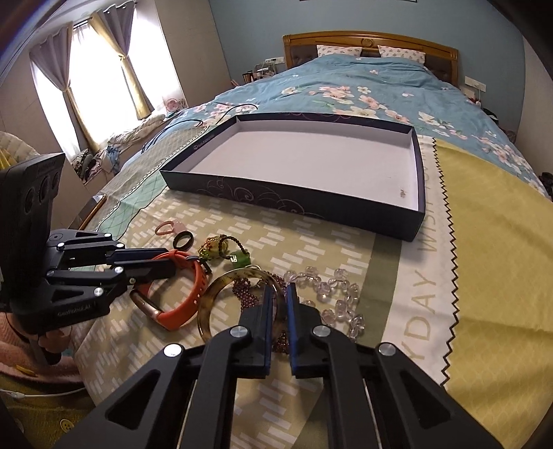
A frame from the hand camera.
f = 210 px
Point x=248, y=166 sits 25.6 cm from the camera.
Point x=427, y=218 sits 15.7 cm from the camera.
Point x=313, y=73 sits 116.6 cm from the camera.
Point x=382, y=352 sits 6.2 cm from the camera.
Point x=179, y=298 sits 15.2 cm from the camera.
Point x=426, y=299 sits 11.4 cm from the camera.
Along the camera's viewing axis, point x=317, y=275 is 14.6 cm out.
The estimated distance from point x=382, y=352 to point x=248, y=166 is 24.6 cm.
